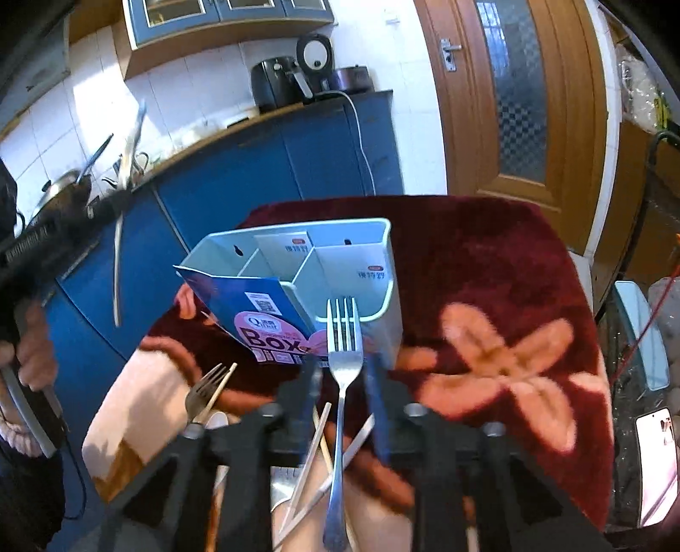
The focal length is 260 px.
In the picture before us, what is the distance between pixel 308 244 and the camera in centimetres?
21.0

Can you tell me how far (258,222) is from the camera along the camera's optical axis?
1.619 feet

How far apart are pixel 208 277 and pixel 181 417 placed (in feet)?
0.537

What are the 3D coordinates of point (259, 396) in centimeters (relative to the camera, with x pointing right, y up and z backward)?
(-7.2, -9.1, -21.4)

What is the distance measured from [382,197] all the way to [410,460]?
446mm

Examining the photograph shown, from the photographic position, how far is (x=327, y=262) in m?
0.215

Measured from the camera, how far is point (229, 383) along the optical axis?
0.232 metres

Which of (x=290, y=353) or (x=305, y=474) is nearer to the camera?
(x=305, y=474)

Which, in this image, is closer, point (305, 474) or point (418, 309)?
point (305, 474)

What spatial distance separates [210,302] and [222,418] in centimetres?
10.4

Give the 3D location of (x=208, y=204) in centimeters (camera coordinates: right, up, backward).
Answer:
(-39.5, 27.2, -67.7)

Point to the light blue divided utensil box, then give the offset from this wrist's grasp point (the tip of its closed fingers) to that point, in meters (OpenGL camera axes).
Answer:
(323, 272), offset (-0.016, 0.056, -0.094)

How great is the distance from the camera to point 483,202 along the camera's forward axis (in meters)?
0.363

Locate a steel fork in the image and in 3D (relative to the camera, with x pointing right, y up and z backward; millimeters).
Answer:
(343, 374), at (2, -47, -150)

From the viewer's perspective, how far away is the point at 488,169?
3.477 ft

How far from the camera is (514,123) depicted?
810 mm

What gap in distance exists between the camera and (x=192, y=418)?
204 mm

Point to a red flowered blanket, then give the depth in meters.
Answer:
[489,272], 0.254 meters

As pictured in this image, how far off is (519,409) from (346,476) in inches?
5.42

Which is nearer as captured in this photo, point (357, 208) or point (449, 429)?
point (449, 429)
